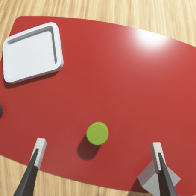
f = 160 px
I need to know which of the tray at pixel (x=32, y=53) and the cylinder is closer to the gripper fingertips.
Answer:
cylinder
